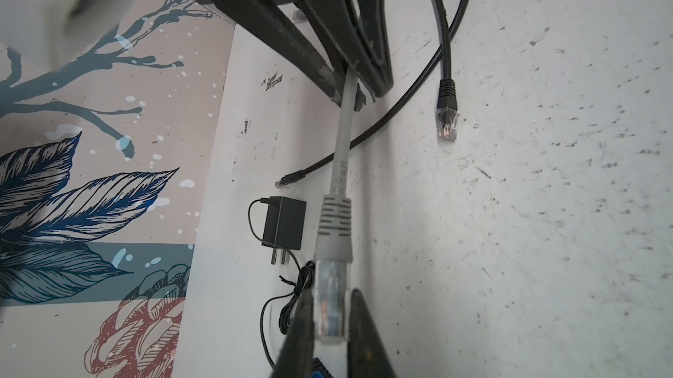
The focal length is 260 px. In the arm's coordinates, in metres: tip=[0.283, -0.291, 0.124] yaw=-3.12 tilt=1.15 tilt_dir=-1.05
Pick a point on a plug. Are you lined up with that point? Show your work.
Plug: pixel (331, 302)
Spot straight below the gripper: (458, 296)
Error right in the image ≈ 0.012 m (as if seen from straight overhead; perspective puts the point's pixel left of the landing spot)
Error up in the image ≈ 0.000 m
Image right, in the arm's axes = (cos(yaw), sin(yaw)) = (cos(-3.12), sin(-3.12)) = (-1.000, -0.022)
Image up, in the arm's axes = (-sin(yaw), cos(yaw)) = (0.022, -1.000)
Move = error right × image right + error up × image up = 0.012 × (-1.000, -0.022) + 0.000 × (0.022, -1.000) = (-0.012, 0.000) m
Goal = tip + move = (0.283, -0.291) + (-0.012, 0.000) = (0.271, -0.291) m
Length of the move = √((-0.012)² + 0.000²) = 0.012 m
Lined up (within 0.02 m)? 0.012 < 0.02, so yes
